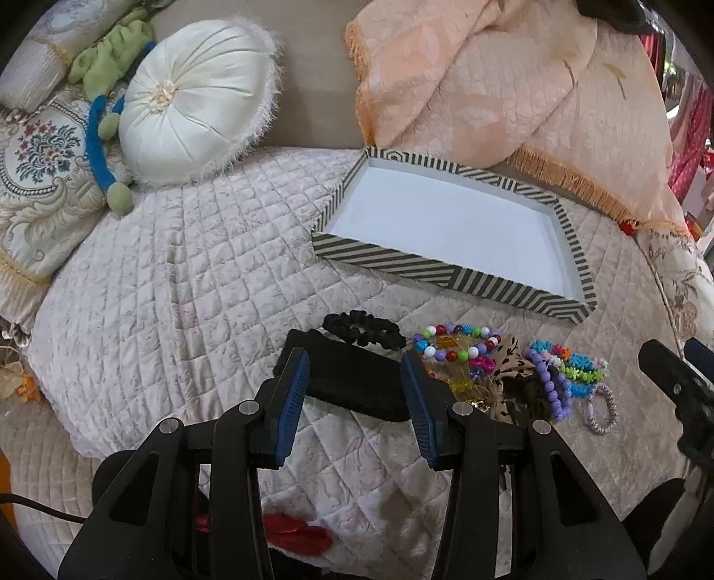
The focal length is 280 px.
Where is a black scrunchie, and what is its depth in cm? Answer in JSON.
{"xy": [380, 331], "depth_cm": 22.8}
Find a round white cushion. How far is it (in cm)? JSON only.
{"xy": [199, 97], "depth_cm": 32.6}
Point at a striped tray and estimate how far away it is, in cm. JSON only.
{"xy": [350, 250], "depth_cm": 27.3}
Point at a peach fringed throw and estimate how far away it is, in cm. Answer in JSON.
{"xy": [442, 87], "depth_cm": 36.5}
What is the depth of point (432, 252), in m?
0.302
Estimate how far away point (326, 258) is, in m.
0.301
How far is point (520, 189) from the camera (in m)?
0.360
